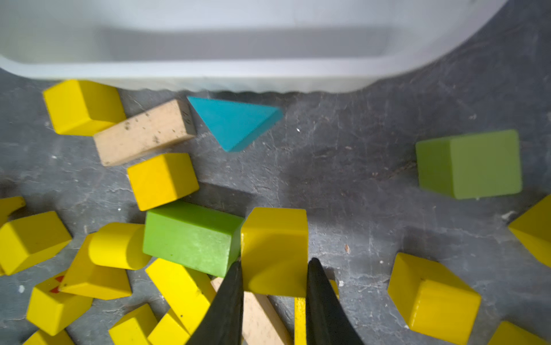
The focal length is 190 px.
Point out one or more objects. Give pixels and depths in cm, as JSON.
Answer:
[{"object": "white tub", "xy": [239, 44], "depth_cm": 13.7}, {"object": "green block", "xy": [190, 235], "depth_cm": 12.5}, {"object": "blue triangle block", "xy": [236, 119], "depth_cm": 11.4}]

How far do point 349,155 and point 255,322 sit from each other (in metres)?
0.130

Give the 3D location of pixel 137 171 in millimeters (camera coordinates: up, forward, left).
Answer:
(-3, 127, 88)

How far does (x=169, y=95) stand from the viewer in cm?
14.8

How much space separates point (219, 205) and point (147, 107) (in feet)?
0.304

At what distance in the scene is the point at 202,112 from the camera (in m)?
0.117

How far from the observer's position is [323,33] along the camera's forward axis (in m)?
0.129

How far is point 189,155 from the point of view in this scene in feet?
0.498

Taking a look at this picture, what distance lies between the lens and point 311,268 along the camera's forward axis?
8.6cm

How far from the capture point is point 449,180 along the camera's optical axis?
102 millimetres

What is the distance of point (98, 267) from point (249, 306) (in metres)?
0.121

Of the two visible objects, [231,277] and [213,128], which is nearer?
[231,277]

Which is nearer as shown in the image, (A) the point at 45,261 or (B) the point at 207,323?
(B) the point at 207,323

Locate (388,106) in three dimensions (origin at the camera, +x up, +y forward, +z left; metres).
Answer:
(0.038, 0.129, -0.079)

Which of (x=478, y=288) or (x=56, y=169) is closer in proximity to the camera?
(x=478, y=288)

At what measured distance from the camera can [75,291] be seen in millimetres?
149

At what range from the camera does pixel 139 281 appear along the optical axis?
0.551 feet

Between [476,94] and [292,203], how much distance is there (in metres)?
0.134
